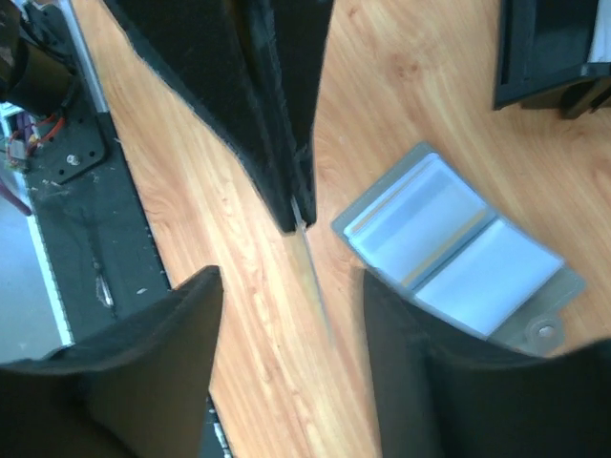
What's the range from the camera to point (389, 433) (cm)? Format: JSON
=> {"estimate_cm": 10.3}
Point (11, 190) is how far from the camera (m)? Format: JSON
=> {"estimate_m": 0.429}
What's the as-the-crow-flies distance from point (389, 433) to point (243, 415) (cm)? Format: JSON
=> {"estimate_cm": 28.3}
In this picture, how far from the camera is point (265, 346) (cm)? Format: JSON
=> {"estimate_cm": 35.5}
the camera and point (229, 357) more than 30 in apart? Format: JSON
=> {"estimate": false}
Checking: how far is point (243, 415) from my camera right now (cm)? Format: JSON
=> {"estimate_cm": 35.3}
